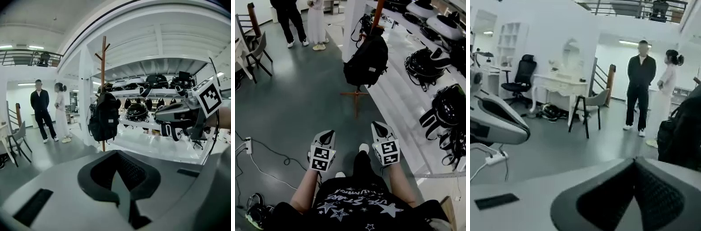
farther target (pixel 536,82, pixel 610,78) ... Pixel 610,78
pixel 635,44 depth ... 12.0 ft
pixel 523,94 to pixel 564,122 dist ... 4.6 ft
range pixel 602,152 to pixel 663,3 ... 14.1 ft
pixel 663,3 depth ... 8.3 ft
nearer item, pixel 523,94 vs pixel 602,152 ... Pixel 602,152
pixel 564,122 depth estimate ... 8.3 ft
